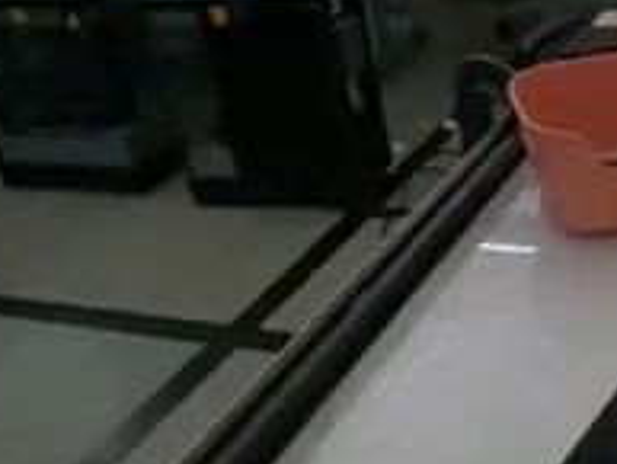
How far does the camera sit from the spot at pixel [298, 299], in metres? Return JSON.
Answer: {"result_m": 2.224}
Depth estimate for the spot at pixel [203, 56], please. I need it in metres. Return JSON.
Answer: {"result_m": 2.595}
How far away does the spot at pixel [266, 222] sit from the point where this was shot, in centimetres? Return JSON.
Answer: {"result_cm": 257.7}
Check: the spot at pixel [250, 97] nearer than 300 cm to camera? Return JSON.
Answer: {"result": true}
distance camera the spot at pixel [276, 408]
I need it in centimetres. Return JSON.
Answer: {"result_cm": 40.3}
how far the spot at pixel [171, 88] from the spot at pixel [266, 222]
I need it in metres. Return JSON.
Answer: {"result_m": 0.436}
